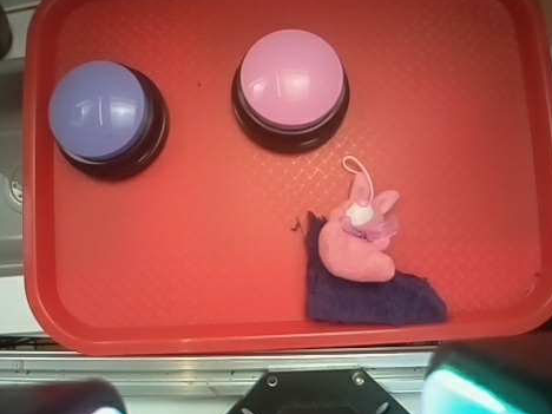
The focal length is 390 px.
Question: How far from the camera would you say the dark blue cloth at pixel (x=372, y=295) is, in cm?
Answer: 27.4 cm.

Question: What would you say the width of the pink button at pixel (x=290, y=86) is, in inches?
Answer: 2.9 in.

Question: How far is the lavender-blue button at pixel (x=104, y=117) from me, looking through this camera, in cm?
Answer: 26.1 cm.

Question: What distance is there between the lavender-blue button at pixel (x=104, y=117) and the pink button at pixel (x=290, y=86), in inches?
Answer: 5.1 in.

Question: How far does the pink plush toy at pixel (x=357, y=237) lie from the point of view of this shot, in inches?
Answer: 10.3 in.

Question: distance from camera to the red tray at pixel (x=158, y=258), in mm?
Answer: 290 mm.

